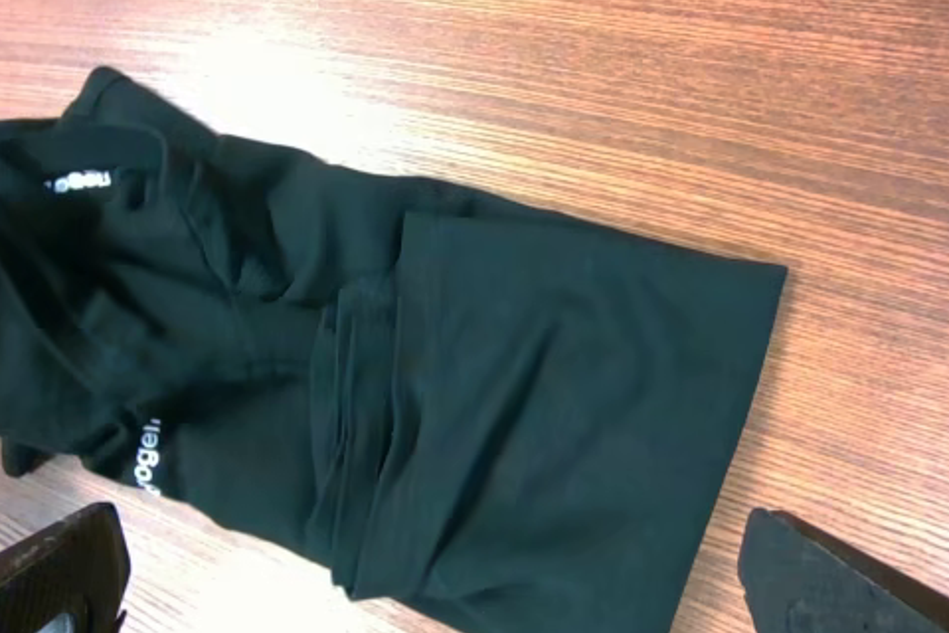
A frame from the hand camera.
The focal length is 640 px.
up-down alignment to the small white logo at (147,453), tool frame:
13.1cm down
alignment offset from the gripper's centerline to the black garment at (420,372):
1.3cm to the left, 8.0cm down
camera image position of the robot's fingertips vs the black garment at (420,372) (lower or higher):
lower
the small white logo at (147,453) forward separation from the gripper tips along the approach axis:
18.8cm
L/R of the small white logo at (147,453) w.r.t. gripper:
left
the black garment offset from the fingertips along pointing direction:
18.3cm
